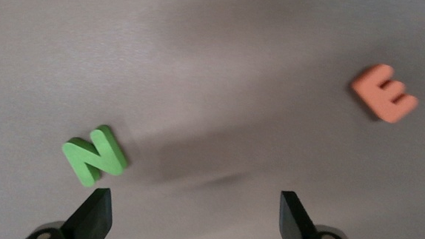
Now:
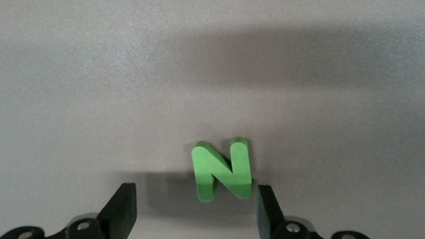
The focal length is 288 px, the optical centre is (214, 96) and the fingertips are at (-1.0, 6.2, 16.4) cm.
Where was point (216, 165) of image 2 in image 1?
[85, 154]
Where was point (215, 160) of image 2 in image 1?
[83, 150]
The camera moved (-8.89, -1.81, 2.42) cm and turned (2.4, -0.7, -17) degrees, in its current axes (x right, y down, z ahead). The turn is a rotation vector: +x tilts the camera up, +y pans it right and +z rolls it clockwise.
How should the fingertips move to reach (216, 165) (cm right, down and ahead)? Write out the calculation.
In image 1: (85, 154)
Lens distortion: small
Without the rotation = (85, 154) rotated by (-2.4, 0.7, 17) degrees = (75, 126)
Disparity in x = 75 - 216 = -141 px
Pixels from centre = 75 - 214 = -139 px
Depth = (focal length × move right - pixels from centre × move ahead) / disparity = (288 × (-8.89) - (-139) × 2.42) / (-141) = (-2560.32 - (-336.38)) / (-141) = -2223.94 / (-141) = 15.8 cm
Right of the camera = (x - centre x) × depth / focal length = (216 - 214) × 15.8 / 288 = 0.1 cm
Down from the camera = (y - centre y) × depth / focal length = (165 - 96) × 15.8 / 288 = 3.8 cm
From the fingertips = (right, down, depth) - fingertips = (0.1, 3.8, 15.8) - (-1.0, 6.2, 16.4) = (1.1, -2.4, -0.6) cm
Between the fingers? no
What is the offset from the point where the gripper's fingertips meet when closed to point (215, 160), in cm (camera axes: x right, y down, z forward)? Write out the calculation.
In image 1: (83, 150)
Lens distortion: small
Without the rotation = (83, 150) rotated by (-2.4, 0.7, 17) degrees = (75, 122)
Disparity in x = 75 - 215 = -140 px
Pixels from centre = 75 - 214 = -139 px
Depth = (focal length × move right - pixels from centre × move ahead) / disparity = (288 × (-8.89) - (-139) × 2.42) / (-140) = (-2560.32 - (-336.38)) / (-140) = -2223.94 / (-140) = 15.9 cm
Right of the camera = (x - centre x) × depth / focal length = (215 - 214) × 15.9 / 288 = 0.1 cm
Down from the camera = (y - centre y) × depth / focal length = (160 - 96) × 15.9 / 288 = 3.5 cm
From the fingertips = (right, down, depth) - fingertips = (0.1, 3.5, 15.9) - (-1.0, 6.2, 16.4) = (1.1, -2.7, -0.5) cm
Between the fingers? no
